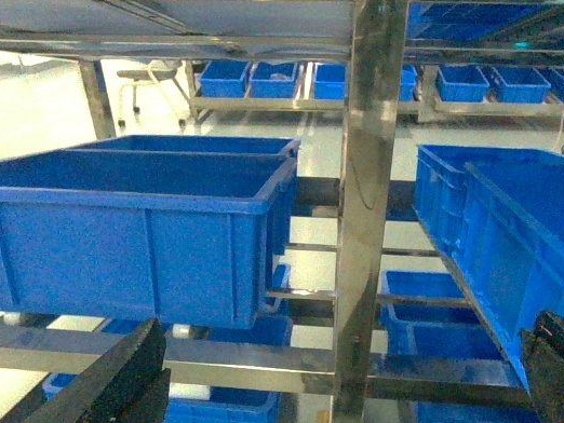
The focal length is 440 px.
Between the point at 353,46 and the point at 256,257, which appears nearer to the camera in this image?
the point at 353,46

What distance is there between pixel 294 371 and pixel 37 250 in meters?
0.347

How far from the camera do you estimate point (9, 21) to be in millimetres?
524

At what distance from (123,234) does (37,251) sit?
0.121 meters

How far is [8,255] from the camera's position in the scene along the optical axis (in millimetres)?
560

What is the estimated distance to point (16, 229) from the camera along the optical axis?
545 millimetres

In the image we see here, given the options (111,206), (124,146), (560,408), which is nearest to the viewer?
(560,408)

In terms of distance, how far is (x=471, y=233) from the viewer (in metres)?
0.650

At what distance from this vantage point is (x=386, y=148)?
35.7cm

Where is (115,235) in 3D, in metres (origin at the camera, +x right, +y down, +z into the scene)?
(-0.195, 0.029, 0.525)

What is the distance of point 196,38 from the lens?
1.931 feet

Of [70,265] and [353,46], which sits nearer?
[353,46]

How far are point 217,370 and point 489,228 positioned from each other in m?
0.398

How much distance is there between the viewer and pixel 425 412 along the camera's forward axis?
73.9 centimetres

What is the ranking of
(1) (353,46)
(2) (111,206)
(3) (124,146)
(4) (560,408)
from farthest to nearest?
(3) (124,146) > (2) (111,206) > (1) (353,46) > (4) (560,408)

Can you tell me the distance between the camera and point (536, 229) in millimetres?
426

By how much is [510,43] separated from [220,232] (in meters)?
0.496

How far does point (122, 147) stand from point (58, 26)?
1.929ft

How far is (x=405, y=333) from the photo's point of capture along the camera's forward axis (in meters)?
0.972

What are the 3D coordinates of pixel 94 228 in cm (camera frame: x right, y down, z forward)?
(-21.9, 2.0, 52.6)

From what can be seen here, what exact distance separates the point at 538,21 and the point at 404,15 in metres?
0.232

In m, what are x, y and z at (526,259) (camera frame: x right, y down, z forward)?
(0.267, 0.053, 0.458)

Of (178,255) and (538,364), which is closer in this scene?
(538,364)
